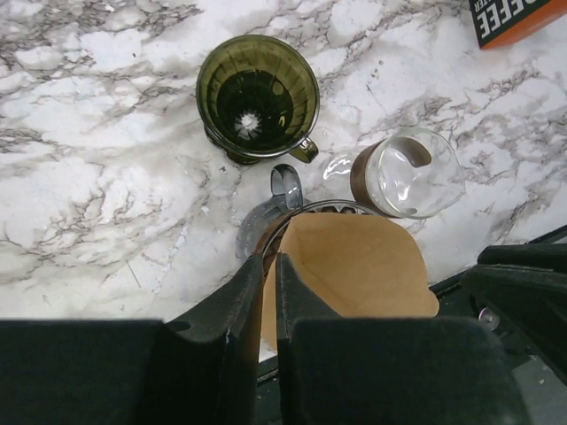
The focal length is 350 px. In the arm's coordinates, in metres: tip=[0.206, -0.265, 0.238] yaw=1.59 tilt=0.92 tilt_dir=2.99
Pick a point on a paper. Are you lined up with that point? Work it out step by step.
Paper: pixel (361, 261)
Spot straight below the gripper: (234, 241)
Error right in the picture ≈ 0.073 m
Error up in the picture ≈ -0.008 m
Picture right, in the arm's axes = (cos(yaw), sin(yaw)) = (cos(1.59), sin(1.59)) = (-0.019, 1.000)
Picture up, in the arm's axes = (-sin(yaw), cos(yaw)) = (-1.000, -0.019)
Move = error right × picture right + error up × picture up = 0.073 × (-0.019, 1.000) + (-0.008) × (-1.000, -0.019) = (0.007, 0.073) m
Goal = tip + move = (0.206, -0.265) + (0.007, 0.073) = (0.213, -0.192) m
Distance to move = √(0.007² + 0.073²) = 0.073 m
Lined up (within 0.02 m)? 0.073 ≥ 0.02, so no
